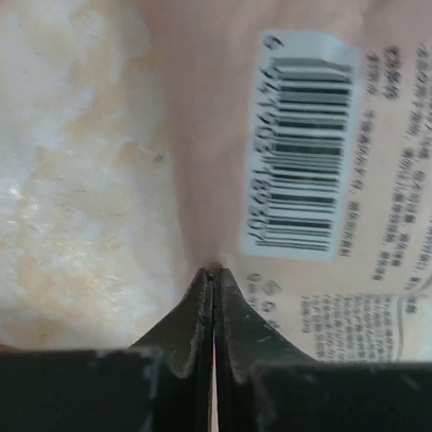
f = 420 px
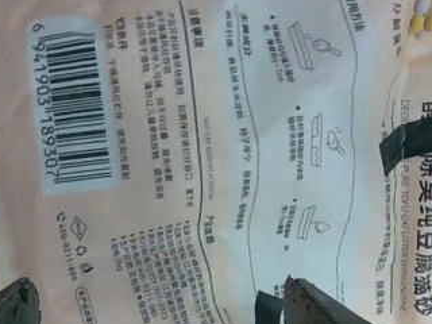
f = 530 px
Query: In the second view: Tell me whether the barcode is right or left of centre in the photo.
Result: left
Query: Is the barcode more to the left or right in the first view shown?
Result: right
